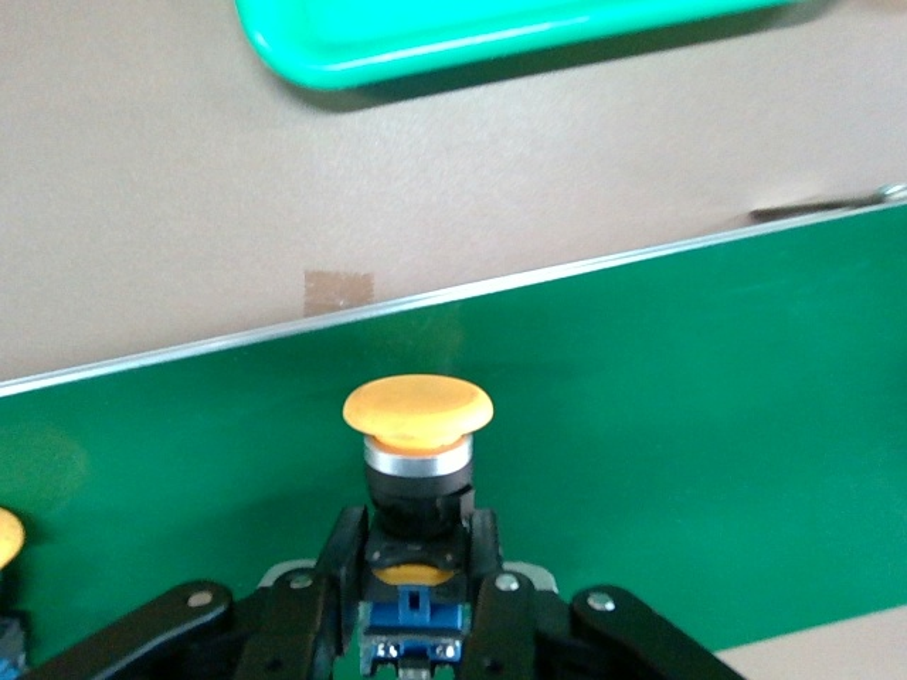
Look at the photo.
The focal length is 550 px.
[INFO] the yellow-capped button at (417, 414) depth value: 139 millimeters.
